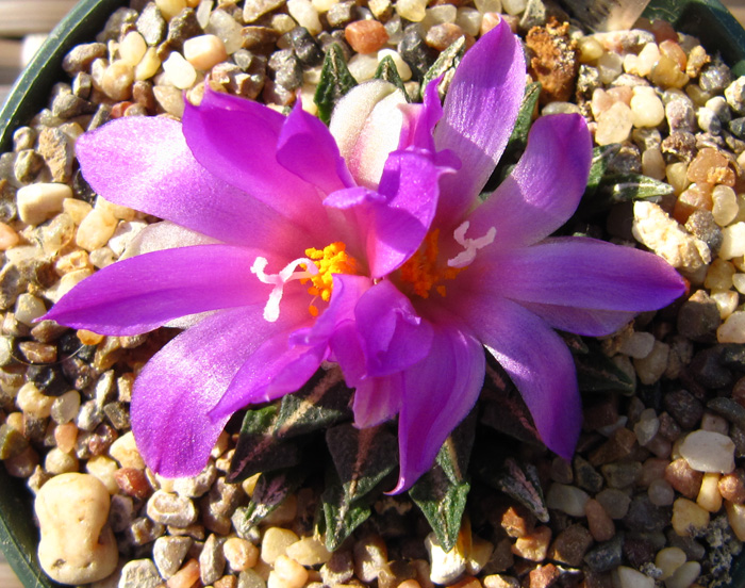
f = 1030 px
Is the camera more than 61 mm away from the pink petal at pixel [174, 182]? Write 1 for yes and 0 for no. -> 1
What's the distance from my viewpoint to the brown pebble at pixel [553, 60]? Report lengths in millimetres. -> 113
Can you estimate how far the translucent quartz pebble at pixel [708, 452] is from the pink petal at pixel [174, 182]? Report lengths in millimetres. -> 60
From the camera, how far is the gray pebble at pixel [171, 509]? Report lengths in millimetres. -> 110
Find the distance between the white pebble at pixel [76, 529] and the camera. Report lengths in millimetres. -> 108
